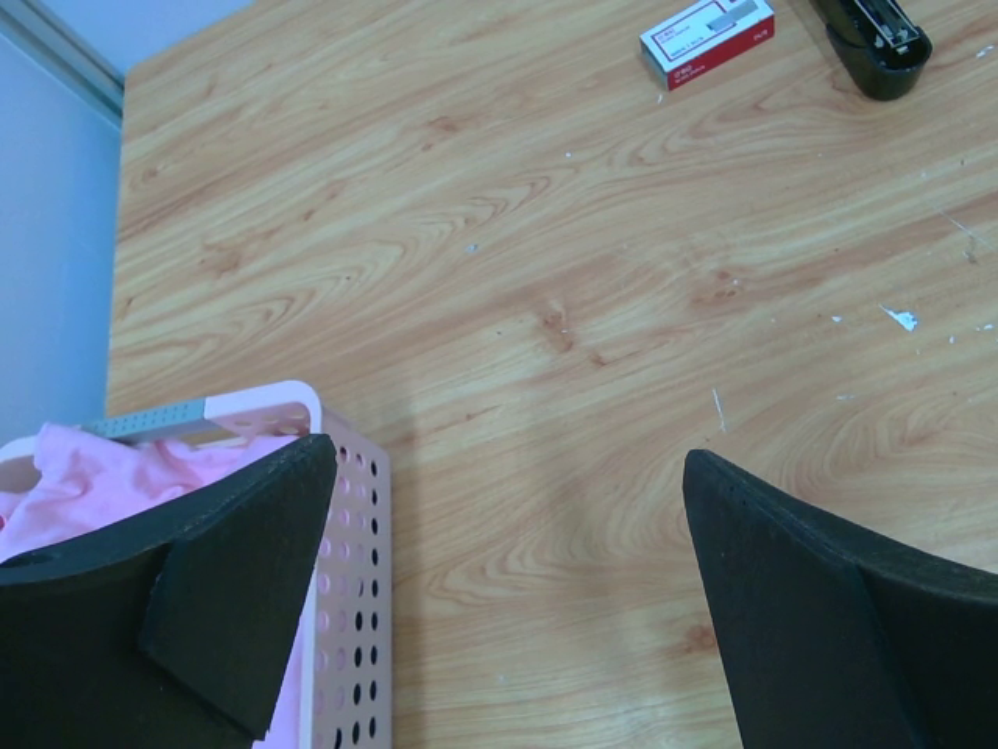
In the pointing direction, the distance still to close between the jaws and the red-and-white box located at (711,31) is 30.6 centimetres.
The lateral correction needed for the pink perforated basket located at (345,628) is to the left.
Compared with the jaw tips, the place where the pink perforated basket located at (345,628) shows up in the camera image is lower.
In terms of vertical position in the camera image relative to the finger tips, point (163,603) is further down.
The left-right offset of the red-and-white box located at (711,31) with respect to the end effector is 11.4 centimetres to the right.
